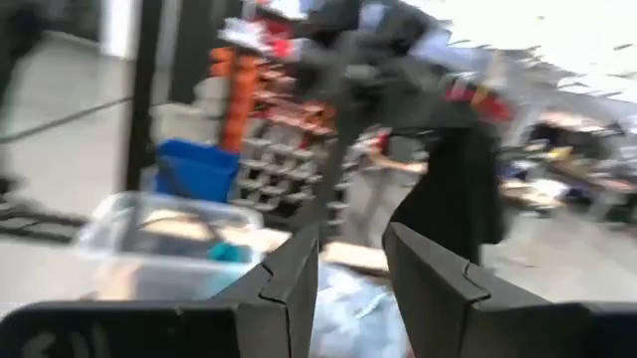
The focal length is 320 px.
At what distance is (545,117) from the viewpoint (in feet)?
16.03

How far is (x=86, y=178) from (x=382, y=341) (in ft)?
8.52

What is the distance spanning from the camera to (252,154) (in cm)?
229.2

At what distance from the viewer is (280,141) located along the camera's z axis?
7.552ft

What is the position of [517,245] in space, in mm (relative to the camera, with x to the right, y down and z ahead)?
(2221, 724, 3592)

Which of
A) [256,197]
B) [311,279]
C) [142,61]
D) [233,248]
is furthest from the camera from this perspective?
[256,197]

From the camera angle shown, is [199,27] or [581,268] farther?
[199,27]

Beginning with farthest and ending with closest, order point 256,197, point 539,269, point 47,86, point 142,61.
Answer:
1. point 47,86
2. point 539,269
3. point 256,197
4. point 142,61

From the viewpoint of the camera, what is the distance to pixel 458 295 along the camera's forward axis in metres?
0.06

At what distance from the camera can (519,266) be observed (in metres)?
3.11

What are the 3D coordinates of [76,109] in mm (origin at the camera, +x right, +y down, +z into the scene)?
(-2671, -780, 3476)

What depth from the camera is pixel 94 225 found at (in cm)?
47.4

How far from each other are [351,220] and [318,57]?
2.69 m

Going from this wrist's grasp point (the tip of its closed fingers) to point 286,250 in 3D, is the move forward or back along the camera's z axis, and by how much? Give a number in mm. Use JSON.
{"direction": "back", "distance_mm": 27}

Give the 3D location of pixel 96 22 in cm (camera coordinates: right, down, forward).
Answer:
(-322.3, -228.4, 456.5)

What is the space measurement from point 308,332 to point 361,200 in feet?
11.10

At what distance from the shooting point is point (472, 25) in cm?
463.0

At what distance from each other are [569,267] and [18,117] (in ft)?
18.67

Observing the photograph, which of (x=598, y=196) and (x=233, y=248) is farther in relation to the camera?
(x=598, y=196)

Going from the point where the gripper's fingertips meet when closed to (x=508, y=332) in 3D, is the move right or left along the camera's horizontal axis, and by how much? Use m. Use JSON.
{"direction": "right", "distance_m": 0.017}

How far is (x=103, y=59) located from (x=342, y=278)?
6.38m

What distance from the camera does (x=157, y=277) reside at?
1.527 feet

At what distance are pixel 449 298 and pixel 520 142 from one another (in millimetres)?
5923

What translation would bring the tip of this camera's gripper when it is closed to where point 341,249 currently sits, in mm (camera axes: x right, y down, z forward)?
(50, 172, 789)

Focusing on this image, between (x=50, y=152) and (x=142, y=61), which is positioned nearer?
(x=142, y=61)

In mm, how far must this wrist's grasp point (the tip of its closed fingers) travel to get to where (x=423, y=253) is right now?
33

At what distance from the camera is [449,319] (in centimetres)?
6.4
